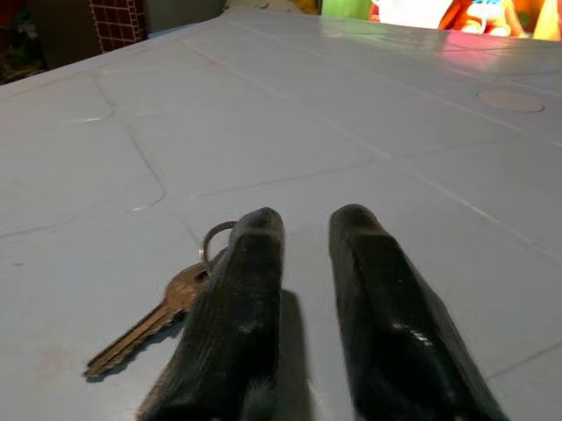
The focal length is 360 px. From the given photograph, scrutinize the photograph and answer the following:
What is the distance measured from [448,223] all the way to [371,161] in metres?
0.056

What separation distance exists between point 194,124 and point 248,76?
0.110 metres

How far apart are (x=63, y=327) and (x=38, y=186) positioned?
0.290 ft

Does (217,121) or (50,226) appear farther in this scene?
(217,121)

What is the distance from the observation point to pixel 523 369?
0.096 m

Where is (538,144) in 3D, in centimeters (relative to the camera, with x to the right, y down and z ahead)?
(15.8, -3.9, 21.7)

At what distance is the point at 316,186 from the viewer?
0.552 ft

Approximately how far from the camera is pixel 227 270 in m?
0.078

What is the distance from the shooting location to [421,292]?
0.218 ft

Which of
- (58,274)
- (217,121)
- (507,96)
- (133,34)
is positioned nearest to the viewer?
(58,274)

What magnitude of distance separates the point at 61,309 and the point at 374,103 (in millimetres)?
238

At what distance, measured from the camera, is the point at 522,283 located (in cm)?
12.3

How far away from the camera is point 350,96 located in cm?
27.8

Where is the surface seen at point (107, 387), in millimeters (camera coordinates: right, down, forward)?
(-45, 46, 89)

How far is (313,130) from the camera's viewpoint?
221mm

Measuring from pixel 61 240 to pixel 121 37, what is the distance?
115.2cm

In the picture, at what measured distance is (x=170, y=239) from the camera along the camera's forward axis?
0.134 m

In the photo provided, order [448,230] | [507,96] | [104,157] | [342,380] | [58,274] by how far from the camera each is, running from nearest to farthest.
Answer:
[342,380] → [58,274] → [448,230] → [104,157] → [507,96]

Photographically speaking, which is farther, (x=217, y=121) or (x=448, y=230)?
(x=217, y=121)

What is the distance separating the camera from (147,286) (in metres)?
0.115

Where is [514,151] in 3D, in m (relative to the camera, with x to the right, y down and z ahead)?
(0.136, -0.033, 0.207)

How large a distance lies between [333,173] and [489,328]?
0.320ft

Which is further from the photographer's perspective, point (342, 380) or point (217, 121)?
point (217, 121)
